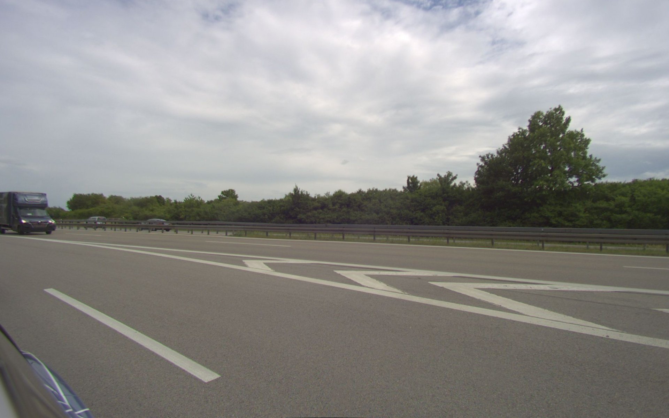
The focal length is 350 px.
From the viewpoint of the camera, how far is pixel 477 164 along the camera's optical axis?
118ft

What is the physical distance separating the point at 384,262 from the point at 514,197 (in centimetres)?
2917

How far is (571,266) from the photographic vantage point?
366 inches

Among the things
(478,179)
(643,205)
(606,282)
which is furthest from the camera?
(478,179)

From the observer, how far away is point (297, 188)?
4714 cm

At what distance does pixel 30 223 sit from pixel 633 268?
37769 millimetres

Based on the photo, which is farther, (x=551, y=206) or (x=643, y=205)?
(x=551, y=206)

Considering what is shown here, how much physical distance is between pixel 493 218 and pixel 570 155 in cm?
902

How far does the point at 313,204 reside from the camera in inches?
1849

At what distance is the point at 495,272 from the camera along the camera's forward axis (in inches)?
334

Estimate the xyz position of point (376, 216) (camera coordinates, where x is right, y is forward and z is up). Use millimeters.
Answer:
(5420, 39639, -983)

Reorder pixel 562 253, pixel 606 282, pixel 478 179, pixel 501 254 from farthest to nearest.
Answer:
pixel 478 179, pixel 562 253, pixel 501 254, pixel 606 282

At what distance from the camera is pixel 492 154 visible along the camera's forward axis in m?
34.3

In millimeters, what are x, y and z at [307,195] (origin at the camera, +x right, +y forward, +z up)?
(-2923, 46382, 1593)

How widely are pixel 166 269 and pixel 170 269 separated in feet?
0.50

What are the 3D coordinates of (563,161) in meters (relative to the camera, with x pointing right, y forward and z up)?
(20.87, 30.94, 4.05)

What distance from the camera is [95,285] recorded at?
7161mm

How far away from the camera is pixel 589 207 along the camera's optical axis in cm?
2977

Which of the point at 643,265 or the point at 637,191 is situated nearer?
the point at 643,265

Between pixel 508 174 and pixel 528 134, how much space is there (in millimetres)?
3890

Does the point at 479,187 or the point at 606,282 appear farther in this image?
the point at 479,187

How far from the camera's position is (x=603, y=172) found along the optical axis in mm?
31450

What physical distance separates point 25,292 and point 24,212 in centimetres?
3059
